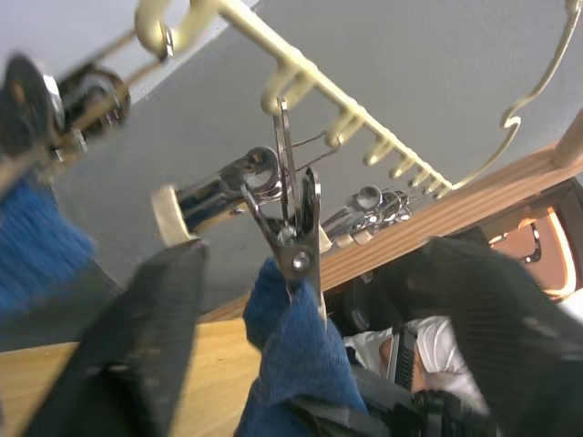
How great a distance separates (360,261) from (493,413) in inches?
16.25

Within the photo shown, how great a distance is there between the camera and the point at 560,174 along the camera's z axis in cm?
43.0

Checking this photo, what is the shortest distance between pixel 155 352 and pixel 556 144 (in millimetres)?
509

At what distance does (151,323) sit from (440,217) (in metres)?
0.451

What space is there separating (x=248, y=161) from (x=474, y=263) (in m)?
0.077

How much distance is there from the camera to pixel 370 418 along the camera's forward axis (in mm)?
141

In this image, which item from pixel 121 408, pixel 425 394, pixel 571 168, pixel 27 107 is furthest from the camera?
pixel 571 168

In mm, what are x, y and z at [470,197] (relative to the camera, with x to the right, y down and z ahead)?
(235, -24, 455)

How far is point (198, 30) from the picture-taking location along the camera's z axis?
0.359ft

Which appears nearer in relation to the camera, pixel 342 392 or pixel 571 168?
pixel 342 392

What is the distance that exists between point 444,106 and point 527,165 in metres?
0.307

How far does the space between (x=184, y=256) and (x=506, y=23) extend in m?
0.802

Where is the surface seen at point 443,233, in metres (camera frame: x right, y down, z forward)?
(0.200, 0.023, 0.458)

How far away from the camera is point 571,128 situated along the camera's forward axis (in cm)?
37.8

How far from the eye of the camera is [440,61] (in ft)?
2.292

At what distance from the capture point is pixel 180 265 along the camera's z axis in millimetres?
87

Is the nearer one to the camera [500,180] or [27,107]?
[27,107]

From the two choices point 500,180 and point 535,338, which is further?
point 500,180

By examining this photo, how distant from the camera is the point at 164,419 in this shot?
6.8 cm

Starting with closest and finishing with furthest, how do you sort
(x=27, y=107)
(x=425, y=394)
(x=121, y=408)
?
(x=121, y=408)
(x=27, y=107)
(x=425, y=394)

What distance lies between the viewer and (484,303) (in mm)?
78

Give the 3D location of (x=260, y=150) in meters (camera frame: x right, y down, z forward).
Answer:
(-0.010, -0.022, 0.123)

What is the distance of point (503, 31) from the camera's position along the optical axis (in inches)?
25.97
